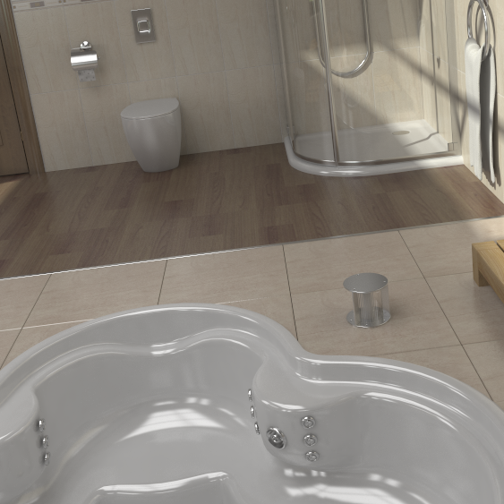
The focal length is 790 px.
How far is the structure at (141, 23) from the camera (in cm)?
480.6
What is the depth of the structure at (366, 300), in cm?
267.8
